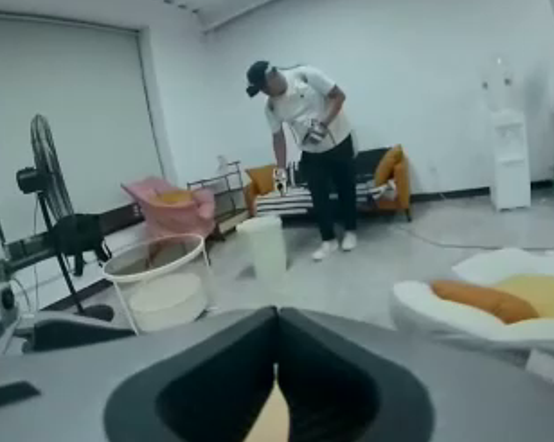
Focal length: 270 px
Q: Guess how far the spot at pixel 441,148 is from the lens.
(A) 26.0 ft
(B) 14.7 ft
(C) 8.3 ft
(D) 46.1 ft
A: C
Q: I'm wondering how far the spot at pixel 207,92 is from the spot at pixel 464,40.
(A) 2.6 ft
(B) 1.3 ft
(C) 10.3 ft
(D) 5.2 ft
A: C
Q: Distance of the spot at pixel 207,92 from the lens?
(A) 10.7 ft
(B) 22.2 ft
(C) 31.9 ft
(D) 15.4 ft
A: A
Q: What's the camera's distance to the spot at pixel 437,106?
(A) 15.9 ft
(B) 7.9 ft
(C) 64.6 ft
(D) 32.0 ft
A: B
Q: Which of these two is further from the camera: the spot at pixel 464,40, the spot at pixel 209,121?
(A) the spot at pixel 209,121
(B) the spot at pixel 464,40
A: A
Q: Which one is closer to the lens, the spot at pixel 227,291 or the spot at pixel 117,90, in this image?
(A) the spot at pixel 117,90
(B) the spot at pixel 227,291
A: B
